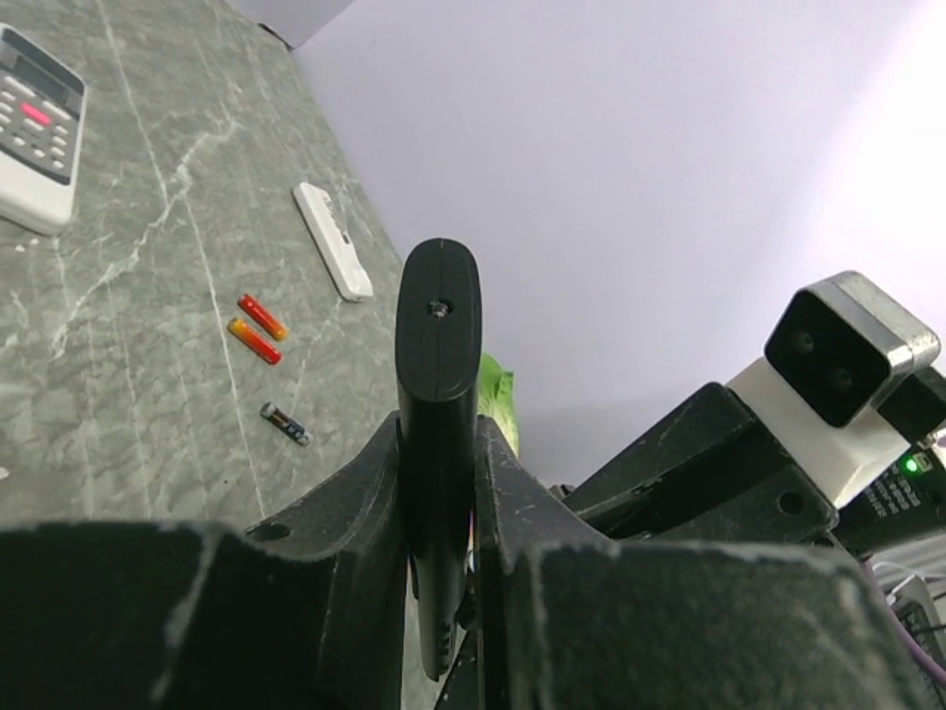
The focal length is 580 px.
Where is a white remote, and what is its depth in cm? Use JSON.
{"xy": [352, 281], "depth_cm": 58.1}
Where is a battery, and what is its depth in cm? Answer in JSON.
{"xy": [271, 413], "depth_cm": 39.2}
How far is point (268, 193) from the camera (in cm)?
54.9
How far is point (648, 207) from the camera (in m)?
0.75
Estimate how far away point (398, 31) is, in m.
0.79
